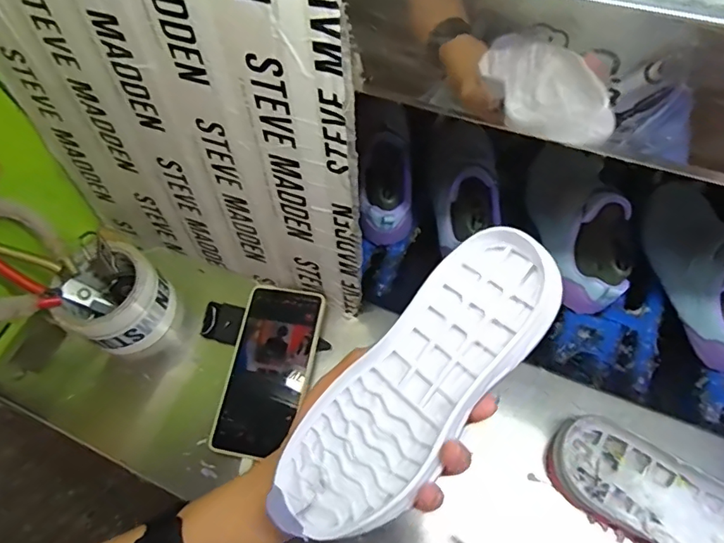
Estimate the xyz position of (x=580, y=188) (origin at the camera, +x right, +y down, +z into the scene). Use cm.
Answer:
(22.6, -8.5, 52.2)

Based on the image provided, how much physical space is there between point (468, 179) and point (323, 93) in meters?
0.255

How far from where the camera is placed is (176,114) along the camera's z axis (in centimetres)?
38.7

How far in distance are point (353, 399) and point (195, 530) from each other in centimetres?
14.0

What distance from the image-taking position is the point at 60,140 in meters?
0.489

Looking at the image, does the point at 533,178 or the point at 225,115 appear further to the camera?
the point at 533,178

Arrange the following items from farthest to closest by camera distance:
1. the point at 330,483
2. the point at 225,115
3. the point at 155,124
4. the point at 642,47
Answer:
the point at 642,47 → the point at 155,124 → the point at 225,115 → the point at 330,483

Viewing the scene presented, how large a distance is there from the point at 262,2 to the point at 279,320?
311 mm

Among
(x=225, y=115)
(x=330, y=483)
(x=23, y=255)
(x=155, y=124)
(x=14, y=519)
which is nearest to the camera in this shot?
(x=330, y=483)

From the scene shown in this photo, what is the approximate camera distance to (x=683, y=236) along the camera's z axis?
0.512 m

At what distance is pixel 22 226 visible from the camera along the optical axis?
1.596 ft

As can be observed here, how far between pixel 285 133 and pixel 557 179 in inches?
13.09

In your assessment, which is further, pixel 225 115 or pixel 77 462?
pixel 77 462

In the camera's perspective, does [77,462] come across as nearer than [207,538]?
No

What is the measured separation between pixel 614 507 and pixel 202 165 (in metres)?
0.437

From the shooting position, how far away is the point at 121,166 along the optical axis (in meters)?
0.480

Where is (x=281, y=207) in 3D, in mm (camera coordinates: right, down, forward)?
(-67, -54, 421)

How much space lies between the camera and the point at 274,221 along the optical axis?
0.443 metres

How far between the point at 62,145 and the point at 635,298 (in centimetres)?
61.3

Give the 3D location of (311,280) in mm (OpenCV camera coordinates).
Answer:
(-51, 9, 507)

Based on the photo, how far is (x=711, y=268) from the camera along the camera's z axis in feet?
1.565

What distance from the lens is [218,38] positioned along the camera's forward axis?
0.309m

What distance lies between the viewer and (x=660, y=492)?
0.412m
